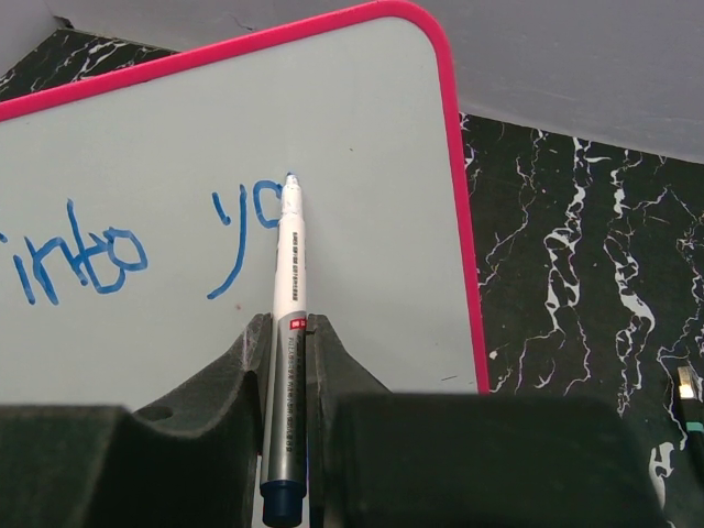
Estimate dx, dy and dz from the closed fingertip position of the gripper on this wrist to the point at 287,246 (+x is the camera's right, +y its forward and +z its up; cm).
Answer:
(-0.2, 0.9, 2.5)

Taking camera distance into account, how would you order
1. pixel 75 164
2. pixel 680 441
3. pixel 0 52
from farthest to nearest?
1. pixel 0 52
2. pixel 680 441
3. pixel 75 164

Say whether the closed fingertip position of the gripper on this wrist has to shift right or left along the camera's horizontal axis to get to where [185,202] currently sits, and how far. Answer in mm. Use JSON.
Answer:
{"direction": "left", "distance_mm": 46}

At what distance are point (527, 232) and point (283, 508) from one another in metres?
0.382

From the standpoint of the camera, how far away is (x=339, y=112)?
18.2cm

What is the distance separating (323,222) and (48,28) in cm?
73.7

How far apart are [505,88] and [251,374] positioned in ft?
1.565

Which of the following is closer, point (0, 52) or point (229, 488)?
point (229, 488)

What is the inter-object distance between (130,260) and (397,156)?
0.116 m

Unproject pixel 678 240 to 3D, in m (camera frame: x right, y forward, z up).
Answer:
(0.272, 0.419, 0.020)

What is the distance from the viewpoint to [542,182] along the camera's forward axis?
1.507 ft

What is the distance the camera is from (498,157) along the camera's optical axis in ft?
1.575

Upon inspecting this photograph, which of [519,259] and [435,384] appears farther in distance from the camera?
[519,259]

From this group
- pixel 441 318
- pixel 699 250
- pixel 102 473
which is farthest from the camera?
pixel 699 250

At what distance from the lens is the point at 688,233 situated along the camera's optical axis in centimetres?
42.2

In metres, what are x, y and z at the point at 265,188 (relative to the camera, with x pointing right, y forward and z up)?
(-0.035, 0.188, 0.030)

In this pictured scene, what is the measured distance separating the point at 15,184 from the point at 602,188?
0.455 meters

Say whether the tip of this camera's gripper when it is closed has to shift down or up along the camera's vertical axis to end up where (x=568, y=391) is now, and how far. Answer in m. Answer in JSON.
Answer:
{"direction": "down", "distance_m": 0.072}

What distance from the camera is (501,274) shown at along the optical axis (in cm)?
40.7

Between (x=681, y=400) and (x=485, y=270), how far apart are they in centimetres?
16.0

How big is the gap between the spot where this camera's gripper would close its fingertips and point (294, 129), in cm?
7.8

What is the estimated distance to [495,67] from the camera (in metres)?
0.480

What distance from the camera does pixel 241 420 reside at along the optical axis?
79 mm

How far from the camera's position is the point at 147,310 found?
0.197 metres

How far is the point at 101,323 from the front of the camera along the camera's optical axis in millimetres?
195

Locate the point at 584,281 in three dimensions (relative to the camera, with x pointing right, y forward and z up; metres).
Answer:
(0.187, 0.401, -0.014)

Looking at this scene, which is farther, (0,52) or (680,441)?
(0,52)
